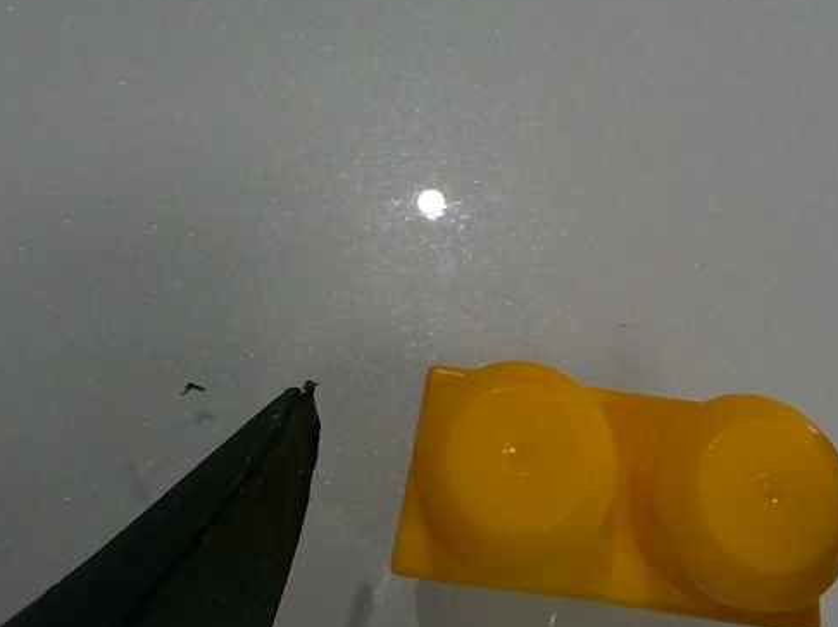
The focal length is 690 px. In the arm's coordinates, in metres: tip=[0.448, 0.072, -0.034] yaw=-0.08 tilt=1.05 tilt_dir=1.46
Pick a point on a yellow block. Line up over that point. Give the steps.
Yellow block: pixel (630, 488)
Going straight down, the gripper lands at: (575, 377)
Error right in the image ≈ 0.006 m
Error up in the image ≈ -0.017 m
Image right, in the arm's axes = (cos(yaw), sin(yaw)) = (cos(-0.08), sin(-0.08)) = (0.997, -0.080)
Image up, in the arm's axes = (-sin(yaw), cos(yaw)) = (0.080, 0.997)
Move = error right * image right + error up * image up = 0.006 * (0.997, -0.080) + (-0.017) * (0.080, 0.997) = (0.005, -0.017) m
Target = tip + move = (0.448, 0.072) + (0.005, -0.017) = (0.453, 0.055) m
Length of the move = sqrt(0.005^2 + (-0.017)^2) = 0.018 m
Lined up already (within 0.02 m)? 0.018 < 0.02, so yes
